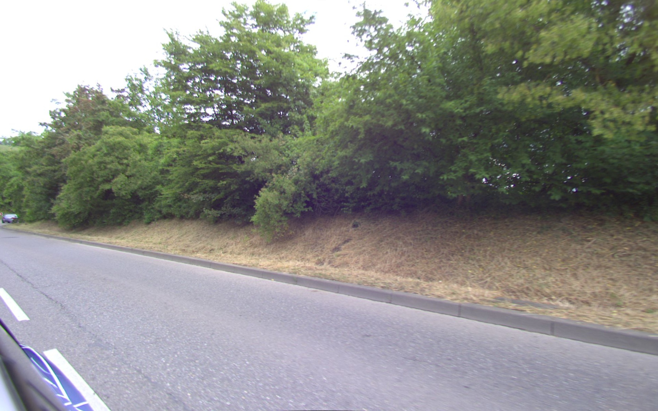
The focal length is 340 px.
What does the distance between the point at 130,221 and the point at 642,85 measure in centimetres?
2106

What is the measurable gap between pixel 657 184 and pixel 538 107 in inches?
86.2

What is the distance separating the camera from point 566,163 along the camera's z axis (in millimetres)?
6214

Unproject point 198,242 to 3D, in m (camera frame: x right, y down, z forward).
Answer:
(-4.59, 1.37, 12.53)

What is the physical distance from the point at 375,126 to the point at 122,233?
1689 cm

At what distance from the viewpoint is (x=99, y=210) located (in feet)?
65.4

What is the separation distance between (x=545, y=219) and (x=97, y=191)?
20277 mm

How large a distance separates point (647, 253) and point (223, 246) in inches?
401

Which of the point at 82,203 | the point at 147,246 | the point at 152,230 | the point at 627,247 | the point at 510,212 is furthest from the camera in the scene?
the point at 82,203

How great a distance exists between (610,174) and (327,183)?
5.99 meters

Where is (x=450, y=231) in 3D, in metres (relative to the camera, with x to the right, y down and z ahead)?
(2.72, 0.58, 7.38)

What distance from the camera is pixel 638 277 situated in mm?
4854

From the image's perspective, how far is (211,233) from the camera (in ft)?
42.5

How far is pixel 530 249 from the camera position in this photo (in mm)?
6096

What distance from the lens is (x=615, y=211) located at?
20.0 feet

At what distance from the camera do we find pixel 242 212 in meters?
12.0

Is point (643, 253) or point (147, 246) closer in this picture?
point (643, 253)

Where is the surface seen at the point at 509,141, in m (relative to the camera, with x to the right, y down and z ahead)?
(3.21, -1.05, 5.92)

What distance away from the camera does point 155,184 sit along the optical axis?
17.3 meters

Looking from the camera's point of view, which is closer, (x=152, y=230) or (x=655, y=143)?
(x=655, y=143)

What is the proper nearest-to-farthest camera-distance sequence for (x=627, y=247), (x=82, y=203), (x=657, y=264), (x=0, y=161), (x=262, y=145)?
1. (x=657, y=264)
2. (x=627, y=247)
3. (x=262, y=145)
4. (x=82, y=203)
5. (x=0, y=161)

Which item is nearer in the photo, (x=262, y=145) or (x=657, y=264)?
(x=657, y=264)

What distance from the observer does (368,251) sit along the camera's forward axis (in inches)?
310
